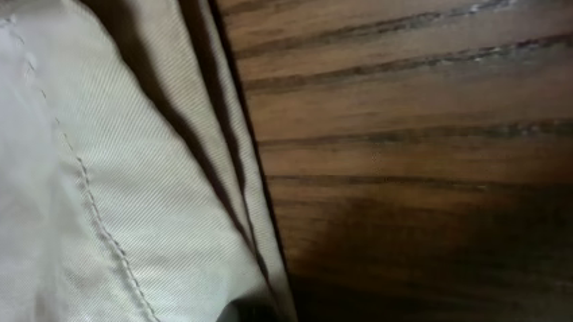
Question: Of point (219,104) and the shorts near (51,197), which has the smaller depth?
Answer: When point (219,104) and the shorts near (51,197) are compared by distance to the camera, the closer is point (219,104).

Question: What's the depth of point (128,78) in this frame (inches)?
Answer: The estimated depth of point (128,78) from the camera is 3.0 inches.

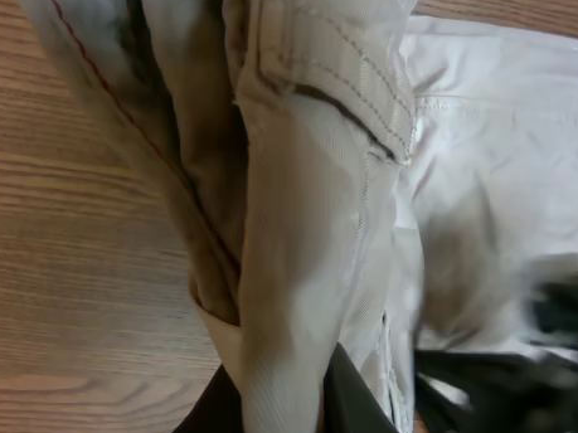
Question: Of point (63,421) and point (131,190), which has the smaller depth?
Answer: When point (63,421) and point (131,190) are compared by distance to the camera, the closer is point (131,190).

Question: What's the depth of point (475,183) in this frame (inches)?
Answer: The estimated depth of point (475,183) from the camera is 11.2 inches.

